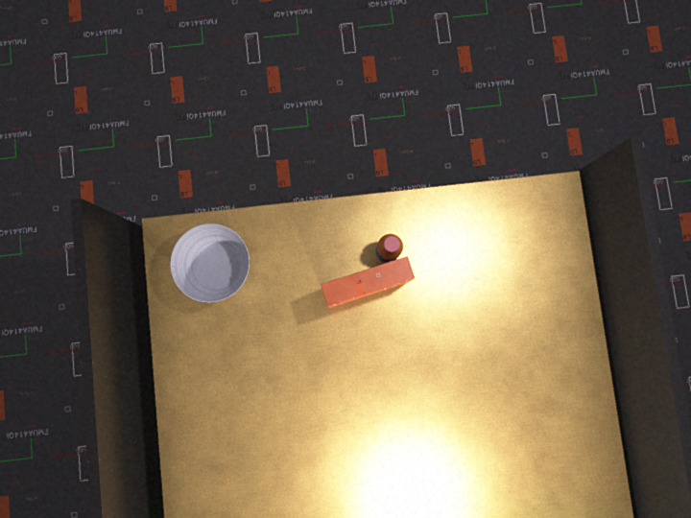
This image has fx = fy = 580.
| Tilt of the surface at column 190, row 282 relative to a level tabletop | 65 deg |
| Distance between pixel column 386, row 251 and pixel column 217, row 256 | 36.6 centimetres |
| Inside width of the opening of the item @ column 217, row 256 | 15.7 centimetres |
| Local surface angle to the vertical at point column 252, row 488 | 90 deg |
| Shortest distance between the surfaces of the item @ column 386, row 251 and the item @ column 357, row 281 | 0.6 centimetres |
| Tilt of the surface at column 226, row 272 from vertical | 90 deg |
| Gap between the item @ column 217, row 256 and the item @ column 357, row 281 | 15.0 centimetres |
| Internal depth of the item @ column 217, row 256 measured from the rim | 7.1 centimetres |
